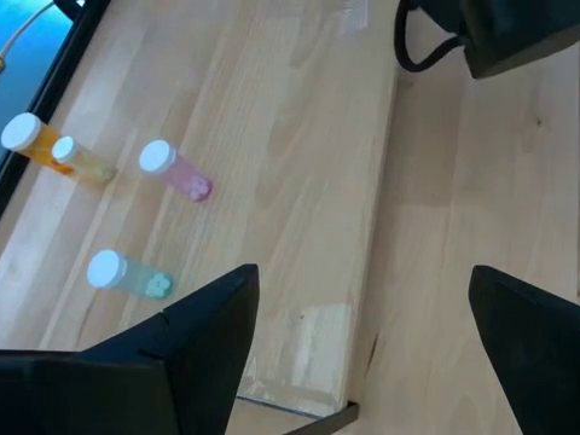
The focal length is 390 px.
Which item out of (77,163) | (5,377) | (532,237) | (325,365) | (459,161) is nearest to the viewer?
(5,377)

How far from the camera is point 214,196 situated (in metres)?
0.349

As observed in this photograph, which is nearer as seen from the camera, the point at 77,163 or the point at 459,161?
the point at 459,161

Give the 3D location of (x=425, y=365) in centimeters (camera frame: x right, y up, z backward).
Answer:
(10.0, -10.9, -27.7)

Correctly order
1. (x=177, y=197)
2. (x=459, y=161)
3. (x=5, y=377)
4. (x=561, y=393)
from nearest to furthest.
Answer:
(x=5, y=377) < (x=561, y=393) < (x=459, y=161) < (x=177, y=197)

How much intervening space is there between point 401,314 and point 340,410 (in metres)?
0.088

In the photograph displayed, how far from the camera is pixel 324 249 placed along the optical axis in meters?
0.293

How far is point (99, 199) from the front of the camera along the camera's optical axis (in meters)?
0.465

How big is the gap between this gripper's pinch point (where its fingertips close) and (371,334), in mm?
209

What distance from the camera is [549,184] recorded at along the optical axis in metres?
0.291

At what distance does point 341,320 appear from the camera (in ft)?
0.878

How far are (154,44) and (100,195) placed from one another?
0.222m

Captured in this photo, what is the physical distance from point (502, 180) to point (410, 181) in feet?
0.245

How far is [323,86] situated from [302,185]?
9.9cm

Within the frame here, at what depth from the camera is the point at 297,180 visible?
0.324 meters

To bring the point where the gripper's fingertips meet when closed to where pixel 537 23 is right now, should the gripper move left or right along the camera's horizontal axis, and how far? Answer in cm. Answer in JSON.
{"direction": "right", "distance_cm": 8.6}

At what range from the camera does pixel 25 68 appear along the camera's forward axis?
0.628 m

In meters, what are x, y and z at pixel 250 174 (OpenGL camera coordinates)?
(-0.033, 0.037, -0.344)

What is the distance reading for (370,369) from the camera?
0.290m

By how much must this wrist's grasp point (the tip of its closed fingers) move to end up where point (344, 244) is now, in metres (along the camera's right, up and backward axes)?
(0.021, 0.000, -0.180)

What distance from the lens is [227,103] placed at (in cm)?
38.5

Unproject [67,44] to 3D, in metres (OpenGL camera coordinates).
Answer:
(-0.314, 0.246, -0.584)

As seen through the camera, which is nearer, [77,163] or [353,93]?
[353,93]

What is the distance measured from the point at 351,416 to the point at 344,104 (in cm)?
24.7

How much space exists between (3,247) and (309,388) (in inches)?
16.93

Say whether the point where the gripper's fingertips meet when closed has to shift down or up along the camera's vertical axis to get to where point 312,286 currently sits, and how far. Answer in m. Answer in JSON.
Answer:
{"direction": "down", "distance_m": 0.030}

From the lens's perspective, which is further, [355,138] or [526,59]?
[355,138]
